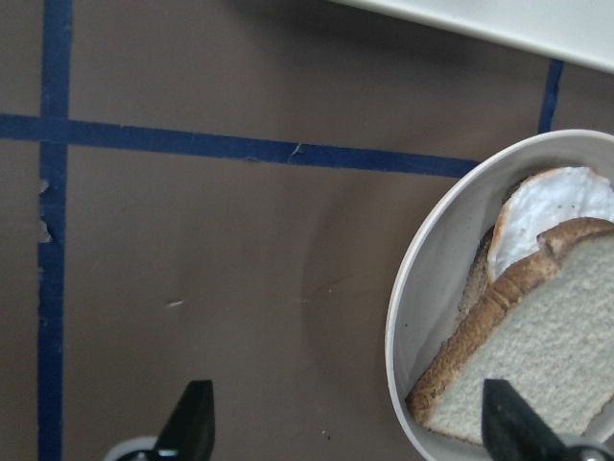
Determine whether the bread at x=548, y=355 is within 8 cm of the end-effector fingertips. no
